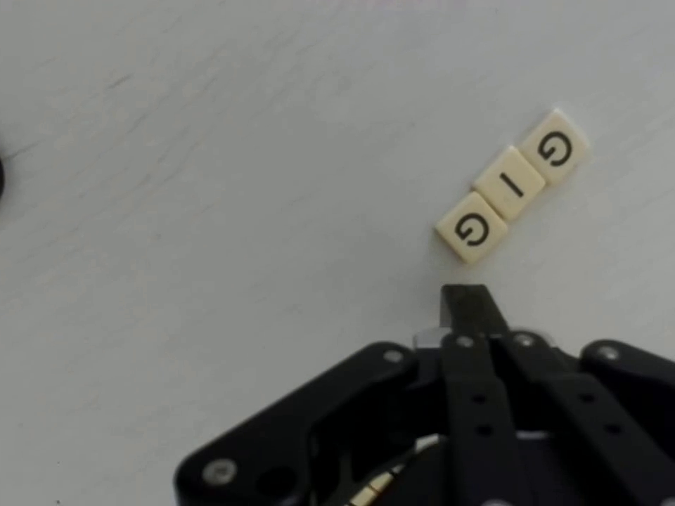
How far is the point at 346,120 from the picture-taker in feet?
0.536

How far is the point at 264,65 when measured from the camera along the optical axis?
15.8 cm

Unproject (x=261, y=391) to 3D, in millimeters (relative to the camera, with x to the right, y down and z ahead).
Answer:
(-26, 49, 183)

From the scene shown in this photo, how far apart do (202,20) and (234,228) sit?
0.202 ft

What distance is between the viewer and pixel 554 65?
0.537 feet

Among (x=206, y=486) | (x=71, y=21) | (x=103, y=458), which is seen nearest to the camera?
(x=206, y=486)

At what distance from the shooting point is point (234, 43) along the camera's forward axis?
0.156 meters

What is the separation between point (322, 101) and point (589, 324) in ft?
0.412

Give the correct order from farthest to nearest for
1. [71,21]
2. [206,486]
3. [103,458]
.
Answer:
[103,458], [71,21], [206,486]

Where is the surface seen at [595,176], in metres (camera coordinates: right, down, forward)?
(0.089, -0.027, 0.173)

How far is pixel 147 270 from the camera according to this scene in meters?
0.170

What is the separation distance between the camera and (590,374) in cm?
10.3

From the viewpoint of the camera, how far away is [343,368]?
0.379 ft

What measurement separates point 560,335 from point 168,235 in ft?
0.467

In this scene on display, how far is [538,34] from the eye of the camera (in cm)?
16.1

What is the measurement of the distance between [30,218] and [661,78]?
8.17 inches

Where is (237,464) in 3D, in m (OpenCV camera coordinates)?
(-0.017, 0.036, 0.088)

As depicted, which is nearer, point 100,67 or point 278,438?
point 278,438

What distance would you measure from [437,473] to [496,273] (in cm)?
10.6

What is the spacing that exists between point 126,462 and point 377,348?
0.116m

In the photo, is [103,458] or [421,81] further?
[103,458]

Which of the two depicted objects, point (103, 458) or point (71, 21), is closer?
point (71, 21)

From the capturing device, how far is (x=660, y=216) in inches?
7.03
